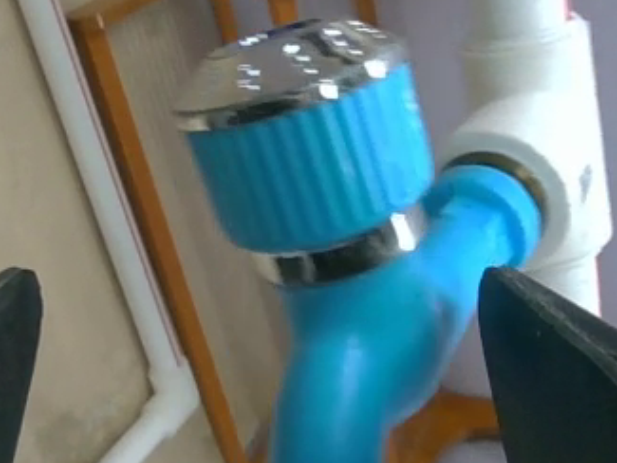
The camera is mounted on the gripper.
[INFO] camera range to the spot at (x=209, y=154): 125 millimeters
[INFO] depth reading for the spot at (x=350, y=145): 122 millimeters
[INFO] estimated depth of the spot at (x=242, y=67): 123 millimeters
[INFO] the spot at (x=350, y=145) to the spot at (x=242, y=67) straight line: 20 millimeters
[INFO] depth reading for the spot at (x=27, y=363): 139 millimeters
